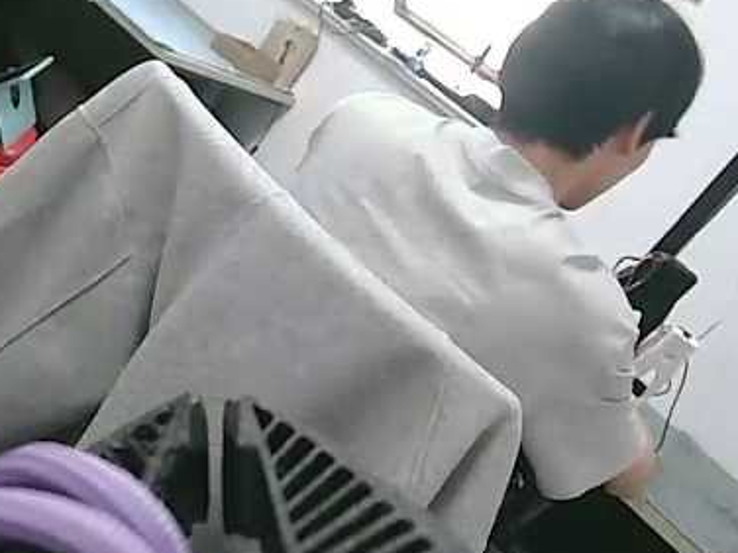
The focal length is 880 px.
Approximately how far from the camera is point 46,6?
2.15 m

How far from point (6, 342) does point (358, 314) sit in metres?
0.35

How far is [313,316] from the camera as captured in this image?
2.305 feet

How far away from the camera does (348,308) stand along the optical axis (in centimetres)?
69.7

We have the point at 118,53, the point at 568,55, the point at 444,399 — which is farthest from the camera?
the point at 118,53

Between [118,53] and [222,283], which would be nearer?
[222,283]

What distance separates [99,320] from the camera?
30.92 inches

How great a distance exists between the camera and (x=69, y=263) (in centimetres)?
78.9

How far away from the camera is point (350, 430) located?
0.71 m

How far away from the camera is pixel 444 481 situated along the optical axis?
0.69 metres

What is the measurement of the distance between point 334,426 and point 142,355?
0.583 feet

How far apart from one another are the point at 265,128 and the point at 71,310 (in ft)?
6.17

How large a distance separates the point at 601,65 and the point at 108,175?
19.91 inches

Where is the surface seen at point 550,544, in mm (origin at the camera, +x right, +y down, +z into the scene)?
(348, 517, 1749)

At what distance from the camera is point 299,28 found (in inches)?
100.96

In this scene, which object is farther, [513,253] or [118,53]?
[118,53]

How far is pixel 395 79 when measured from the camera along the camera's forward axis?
2.42m

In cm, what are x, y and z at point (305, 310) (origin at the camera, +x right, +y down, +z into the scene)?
(-5.1, 2.8, 70.5)

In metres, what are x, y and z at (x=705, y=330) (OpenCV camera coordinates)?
(0.693, 0.111, 1.897)

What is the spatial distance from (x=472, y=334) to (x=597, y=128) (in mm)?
261

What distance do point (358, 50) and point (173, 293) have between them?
6.068ft

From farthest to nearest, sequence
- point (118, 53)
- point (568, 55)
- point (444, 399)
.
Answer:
point (118, 53) → point (568, 55) → point (444, 399)
